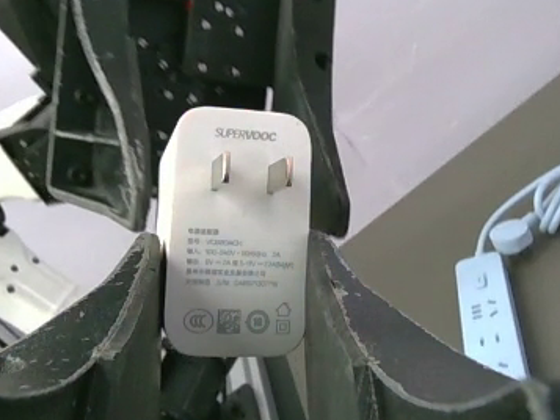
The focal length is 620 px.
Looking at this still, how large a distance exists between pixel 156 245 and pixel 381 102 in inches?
29.87

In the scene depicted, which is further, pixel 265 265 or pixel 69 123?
pixel 69 123

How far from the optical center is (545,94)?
0.798m

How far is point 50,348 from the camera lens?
0.082 m

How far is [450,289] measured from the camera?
63.9 centimetres

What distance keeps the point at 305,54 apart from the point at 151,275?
14.6cm

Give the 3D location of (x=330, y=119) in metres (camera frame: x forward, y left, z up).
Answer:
(0.225, -0.018, 0.033)

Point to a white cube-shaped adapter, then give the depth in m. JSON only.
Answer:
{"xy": [234, 237], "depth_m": 0.133}

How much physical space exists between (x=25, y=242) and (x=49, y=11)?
0.632 metres

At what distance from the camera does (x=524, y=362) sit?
1.616 feet

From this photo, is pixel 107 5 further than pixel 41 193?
No

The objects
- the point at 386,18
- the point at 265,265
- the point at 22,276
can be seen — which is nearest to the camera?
the point at 265,265

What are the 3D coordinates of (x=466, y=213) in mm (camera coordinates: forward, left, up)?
(718, -214, -4)

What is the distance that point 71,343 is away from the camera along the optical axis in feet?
0.276

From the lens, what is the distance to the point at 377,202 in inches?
35.92

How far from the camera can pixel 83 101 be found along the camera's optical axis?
0.225m

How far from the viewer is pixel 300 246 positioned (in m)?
0.136

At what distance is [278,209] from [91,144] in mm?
116
